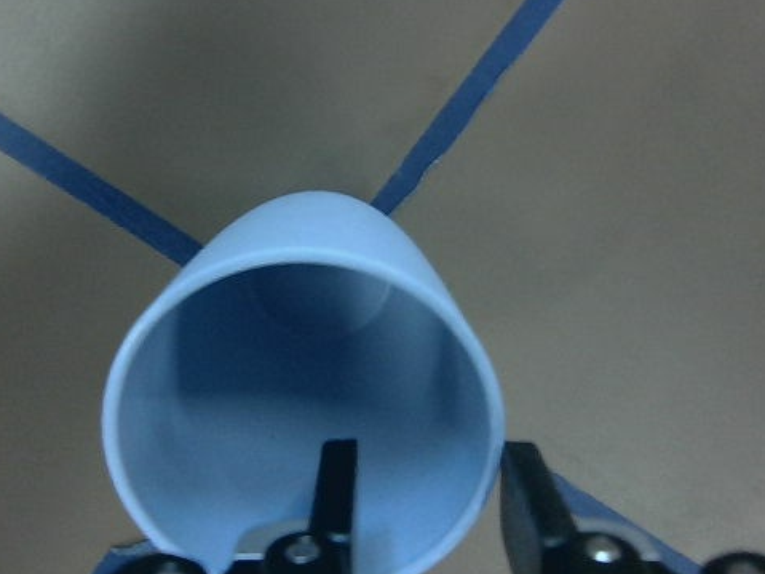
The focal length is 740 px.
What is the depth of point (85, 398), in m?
0.251
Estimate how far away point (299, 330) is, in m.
0.249
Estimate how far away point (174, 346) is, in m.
0.184
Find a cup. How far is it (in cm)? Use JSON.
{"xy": [310, 328], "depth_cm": 25.0}
